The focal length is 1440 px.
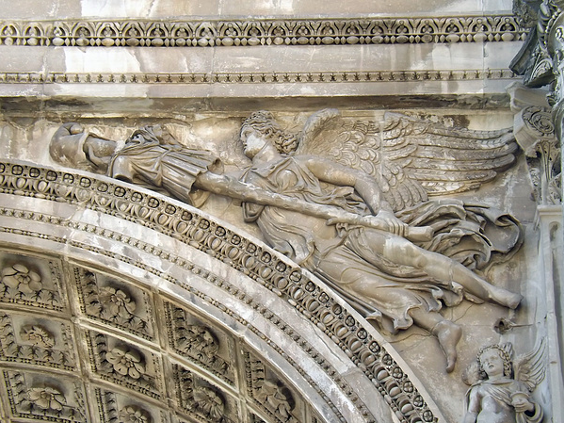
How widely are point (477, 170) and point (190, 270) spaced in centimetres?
269

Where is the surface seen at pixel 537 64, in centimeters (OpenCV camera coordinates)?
(218, -126, 1232)

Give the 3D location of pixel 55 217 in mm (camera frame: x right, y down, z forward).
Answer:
(-1966, 49, 12455)

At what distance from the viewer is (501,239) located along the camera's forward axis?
1220cm

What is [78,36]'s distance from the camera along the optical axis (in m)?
13.4

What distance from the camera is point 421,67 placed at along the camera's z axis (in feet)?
42.7

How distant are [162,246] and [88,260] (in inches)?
25.0

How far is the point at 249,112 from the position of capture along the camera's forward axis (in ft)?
43.0

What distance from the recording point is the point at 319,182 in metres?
12.7

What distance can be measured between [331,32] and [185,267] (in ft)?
9.03

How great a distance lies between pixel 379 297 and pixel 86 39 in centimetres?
381

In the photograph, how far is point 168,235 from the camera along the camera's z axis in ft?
40.3

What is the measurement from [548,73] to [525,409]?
295 centimetres

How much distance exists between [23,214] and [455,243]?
373 cm

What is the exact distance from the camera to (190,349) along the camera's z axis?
12.6 m

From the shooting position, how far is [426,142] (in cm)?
1284

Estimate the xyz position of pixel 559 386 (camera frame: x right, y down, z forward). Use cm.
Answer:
(209, 131, 1080)

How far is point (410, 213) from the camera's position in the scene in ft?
40.6
